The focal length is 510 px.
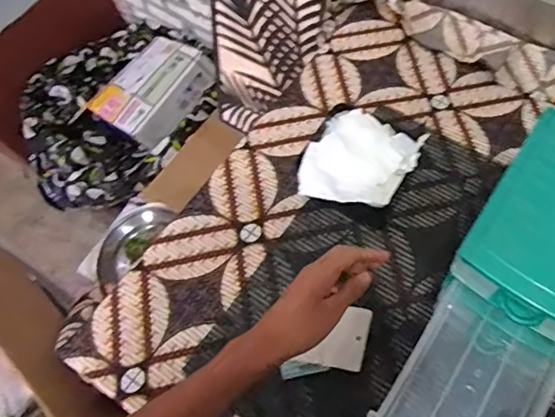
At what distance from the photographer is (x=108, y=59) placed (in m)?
1.720

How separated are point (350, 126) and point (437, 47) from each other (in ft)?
0.910

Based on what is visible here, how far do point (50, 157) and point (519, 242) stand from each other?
146.4 cm

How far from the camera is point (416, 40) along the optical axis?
0.792m

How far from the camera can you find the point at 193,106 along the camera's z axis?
1572 mm

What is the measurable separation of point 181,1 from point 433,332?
1293 mm

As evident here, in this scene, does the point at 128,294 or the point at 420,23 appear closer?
the point at 128,294

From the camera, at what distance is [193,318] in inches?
26.02

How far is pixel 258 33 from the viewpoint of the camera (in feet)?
3.636

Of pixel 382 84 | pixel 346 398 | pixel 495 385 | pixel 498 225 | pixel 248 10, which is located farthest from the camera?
pixel 248 10

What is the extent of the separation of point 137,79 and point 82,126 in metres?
0.215

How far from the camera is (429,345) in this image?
485mm

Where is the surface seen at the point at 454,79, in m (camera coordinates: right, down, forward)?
(0.274, -0.200, 0.754)

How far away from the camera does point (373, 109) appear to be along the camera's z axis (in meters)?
0.744

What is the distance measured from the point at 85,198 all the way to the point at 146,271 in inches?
39.11

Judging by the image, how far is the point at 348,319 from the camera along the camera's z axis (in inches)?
23.10

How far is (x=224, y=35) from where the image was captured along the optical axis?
1.197m

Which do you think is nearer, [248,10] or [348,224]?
[348,224]

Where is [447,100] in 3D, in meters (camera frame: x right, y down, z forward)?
(0.259, -0.165, 0.745)

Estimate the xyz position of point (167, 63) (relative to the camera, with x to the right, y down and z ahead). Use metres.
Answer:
(-0.313, -0.426, 1.543)

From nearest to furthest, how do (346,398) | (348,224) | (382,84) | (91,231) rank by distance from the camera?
(346,398) → (348,224) → (382,84) → (91,231)

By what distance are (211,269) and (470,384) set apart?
13.62 inches

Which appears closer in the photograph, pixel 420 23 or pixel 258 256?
pixel 258 256
